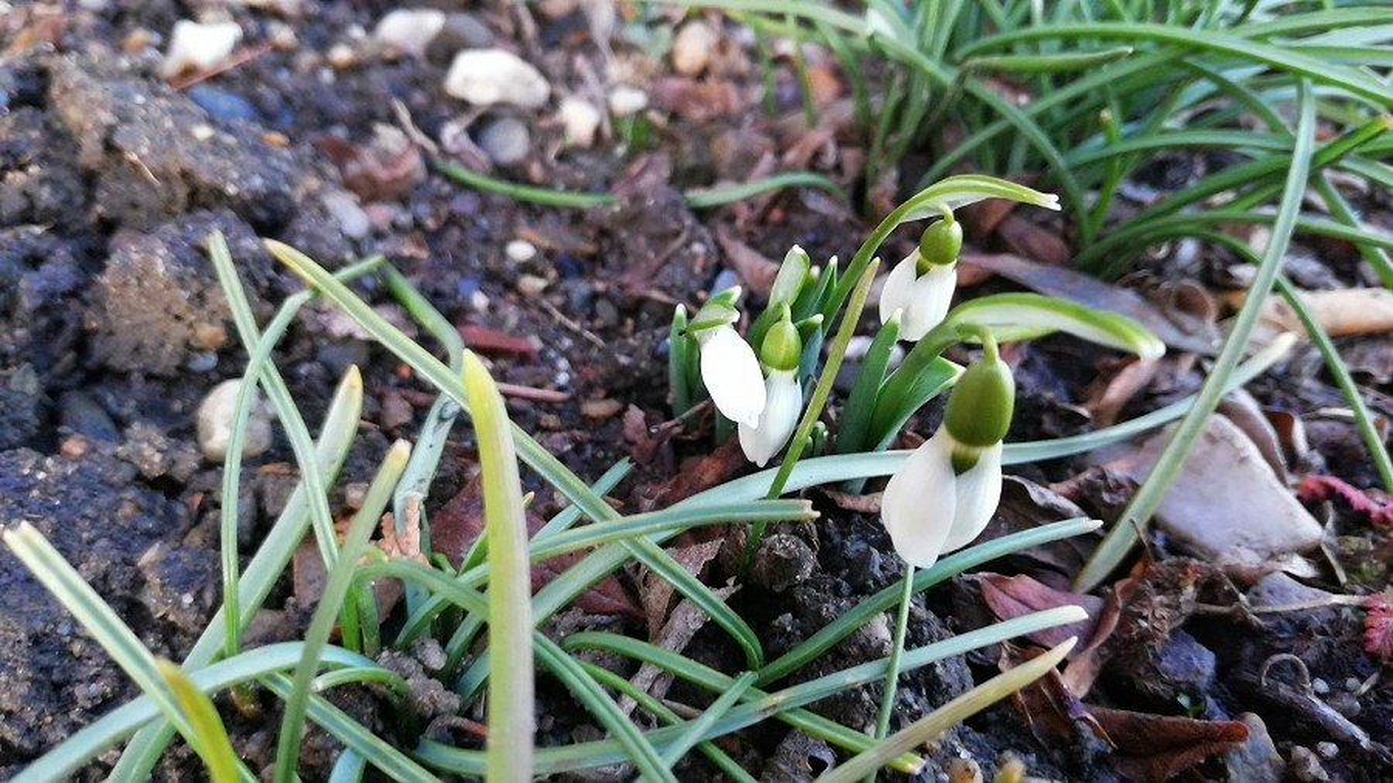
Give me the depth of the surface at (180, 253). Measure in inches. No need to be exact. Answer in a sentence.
The estimated depth of the surface at (180, 253) from the camera is 10 inches.
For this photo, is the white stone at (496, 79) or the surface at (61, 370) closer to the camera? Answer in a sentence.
Between the white stone at (496, 79) and the surface at (61, 370), the one more in the foreground is the surface at (61, 370).
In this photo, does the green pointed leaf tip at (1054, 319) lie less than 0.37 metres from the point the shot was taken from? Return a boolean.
True
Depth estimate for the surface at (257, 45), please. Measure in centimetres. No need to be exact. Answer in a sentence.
The camera is separated from the surface at (257, 45) by 33 centimetres.
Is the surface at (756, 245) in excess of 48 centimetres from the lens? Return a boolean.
False
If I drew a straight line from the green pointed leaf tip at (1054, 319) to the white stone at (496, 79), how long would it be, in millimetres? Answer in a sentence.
The green pointed leaf tip at (1054, 319) and the white stone at (496, 79) are 216 millimetres apart.
